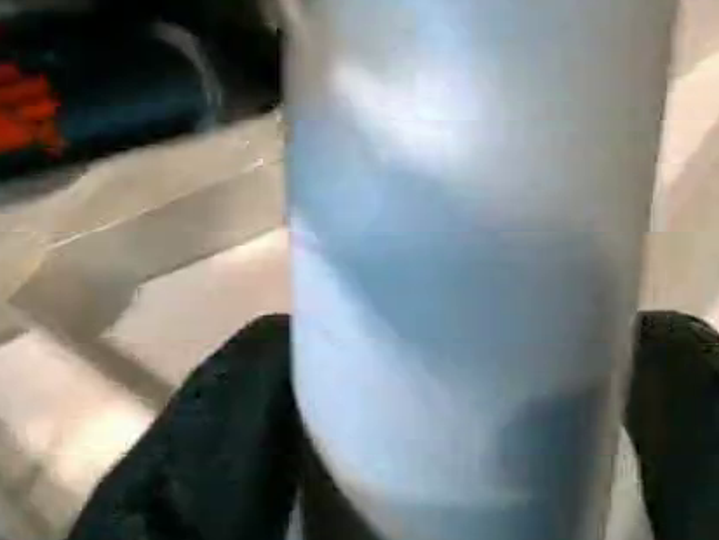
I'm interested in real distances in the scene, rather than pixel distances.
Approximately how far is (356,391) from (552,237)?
2.6 centimetres

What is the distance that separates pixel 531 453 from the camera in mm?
70

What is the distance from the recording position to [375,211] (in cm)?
6.6

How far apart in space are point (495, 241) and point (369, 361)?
1.8 cm

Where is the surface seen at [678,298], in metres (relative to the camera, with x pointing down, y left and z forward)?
(0.012, -0.129, 0.268)

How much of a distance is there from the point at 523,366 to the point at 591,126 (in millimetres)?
24

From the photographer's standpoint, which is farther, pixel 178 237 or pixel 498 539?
pixel 178 237

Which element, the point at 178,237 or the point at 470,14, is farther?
the point at 178,237

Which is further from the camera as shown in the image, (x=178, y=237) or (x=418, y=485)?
(x=178, y=237)

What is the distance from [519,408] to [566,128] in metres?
0.028

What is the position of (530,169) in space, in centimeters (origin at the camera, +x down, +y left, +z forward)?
(-0.9, -1.6, 6.2)

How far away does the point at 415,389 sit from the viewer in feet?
0.225

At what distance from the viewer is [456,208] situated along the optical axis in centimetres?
6.3

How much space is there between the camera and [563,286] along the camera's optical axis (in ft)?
0.214

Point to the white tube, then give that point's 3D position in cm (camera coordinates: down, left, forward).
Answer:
[469, 216], at (-0.5, -1.0, 6.3)

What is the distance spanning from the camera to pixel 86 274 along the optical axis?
0.387 meters

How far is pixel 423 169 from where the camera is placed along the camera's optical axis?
0.063m

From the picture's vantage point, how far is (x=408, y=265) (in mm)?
66
